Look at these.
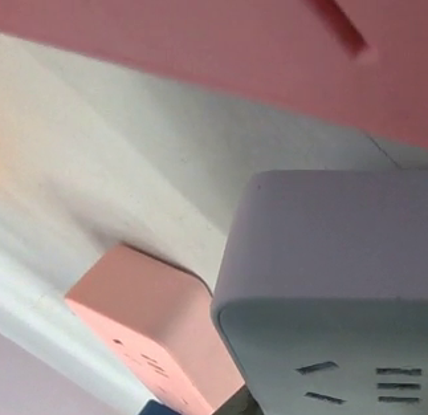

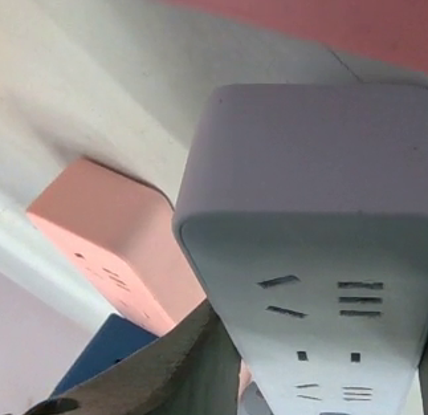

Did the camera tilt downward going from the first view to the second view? yes
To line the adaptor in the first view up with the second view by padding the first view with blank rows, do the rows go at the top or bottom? bottom
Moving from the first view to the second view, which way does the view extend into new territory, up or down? down
